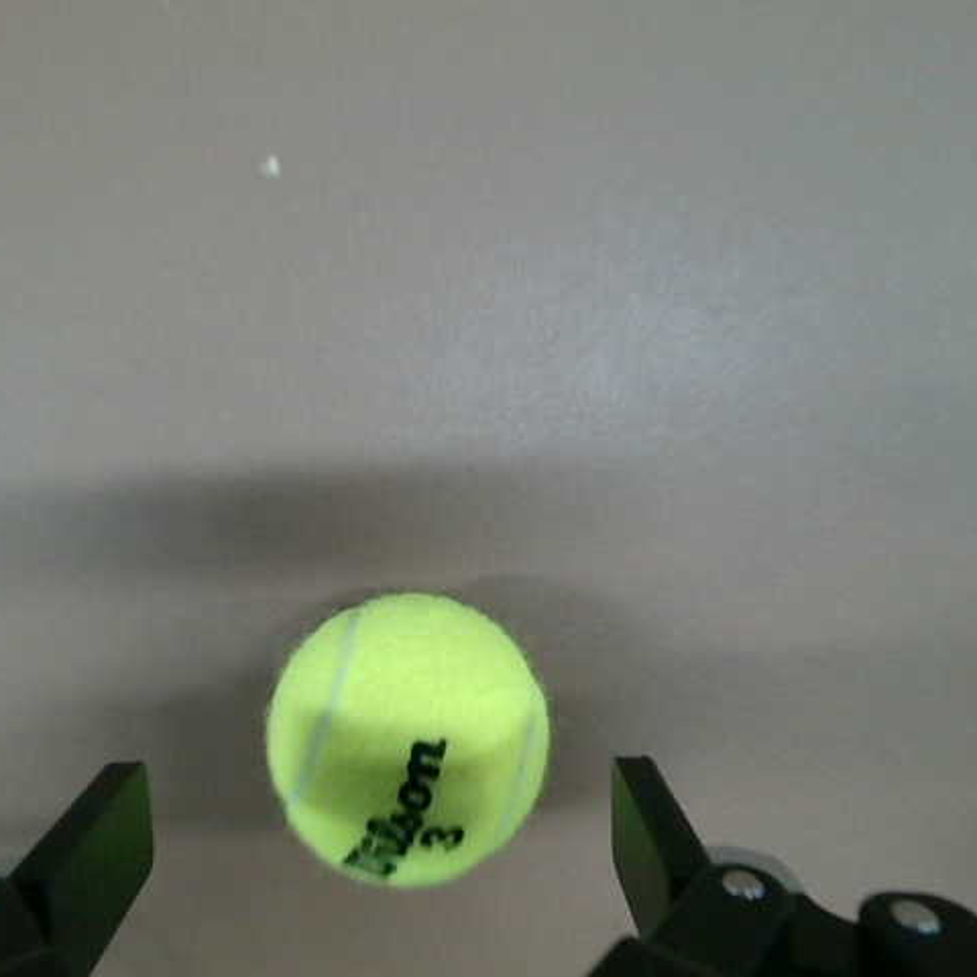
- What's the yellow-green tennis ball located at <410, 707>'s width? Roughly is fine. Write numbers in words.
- seven centimetres
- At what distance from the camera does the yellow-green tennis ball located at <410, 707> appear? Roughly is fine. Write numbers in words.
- eighteen centimetres
